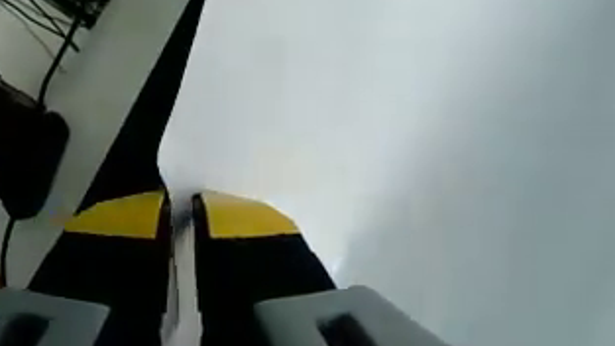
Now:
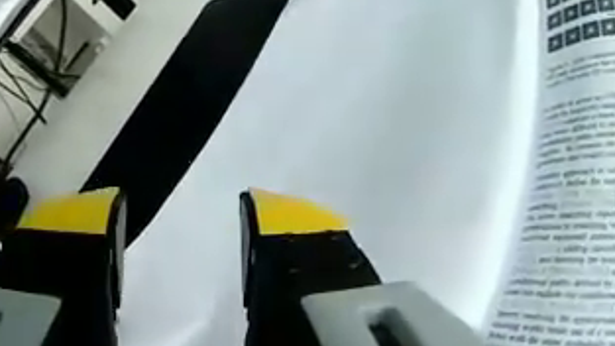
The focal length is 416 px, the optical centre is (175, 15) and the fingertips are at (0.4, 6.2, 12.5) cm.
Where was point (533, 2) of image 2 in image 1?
out of view
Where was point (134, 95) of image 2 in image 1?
[179, 2]
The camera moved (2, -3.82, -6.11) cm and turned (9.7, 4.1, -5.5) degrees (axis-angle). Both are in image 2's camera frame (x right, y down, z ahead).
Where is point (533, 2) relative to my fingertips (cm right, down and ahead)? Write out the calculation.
In image 1: out of view, so can't triangulate
Estimated depth: about 13.3 cm
Right of the camera: about 15.8 cm
Down from the camera: about -0.5 cm
Offset = (right, down, depth) - fingertips = (15.8, -0.5, 13.3) - (0.4, 6.2, 12.5) = (15.4, -6.7, 0.8) cm
Would the fingertips close on that exact spot? no
